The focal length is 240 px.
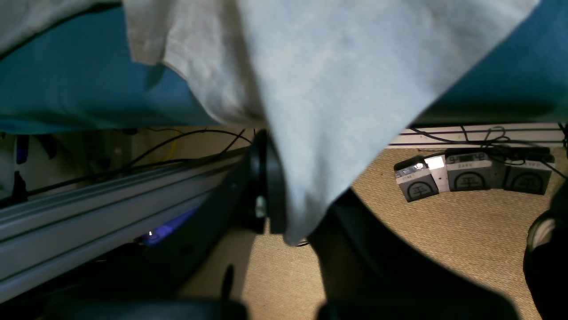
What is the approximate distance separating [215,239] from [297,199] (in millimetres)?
35

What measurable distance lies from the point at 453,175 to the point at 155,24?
0.810 meters

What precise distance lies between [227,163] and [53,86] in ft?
0.770

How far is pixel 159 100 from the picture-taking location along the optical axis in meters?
0.175

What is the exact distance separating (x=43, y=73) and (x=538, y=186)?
3.276ft

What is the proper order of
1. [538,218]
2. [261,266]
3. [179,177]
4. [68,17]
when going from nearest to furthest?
[68,17], [179,177], [538,218], [261,266]

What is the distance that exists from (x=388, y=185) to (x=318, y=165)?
2.583 feet

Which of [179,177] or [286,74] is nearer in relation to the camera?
[286,74]

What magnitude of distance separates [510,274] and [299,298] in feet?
2.424

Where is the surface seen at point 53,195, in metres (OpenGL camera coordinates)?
(-0.211, -0.032, -0.220)

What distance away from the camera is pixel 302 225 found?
0.293 ft

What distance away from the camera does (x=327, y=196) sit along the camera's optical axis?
0.082 metres

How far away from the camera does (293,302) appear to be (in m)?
1.065

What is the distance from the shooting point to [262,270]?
1104 millimetres

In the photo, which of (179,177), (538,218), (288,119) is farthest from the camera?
(538,218)

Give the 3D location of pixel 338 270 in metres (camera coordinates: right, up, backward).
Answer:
(0.016, -0.033, -0.073)

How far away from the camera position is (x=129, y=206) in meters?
0.258

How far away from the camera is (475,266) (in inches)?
29.04

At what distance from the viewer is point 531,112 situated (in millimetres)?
90

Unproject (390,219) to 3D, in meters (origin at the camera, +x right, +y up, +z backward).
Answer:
(0.358, -0.200, -0.819)

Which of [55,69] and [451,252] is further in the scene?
[451,252]

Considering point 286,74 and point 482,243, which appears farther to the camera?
point 482,243

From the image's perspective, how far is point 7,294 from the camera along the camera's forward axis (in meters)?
0.170
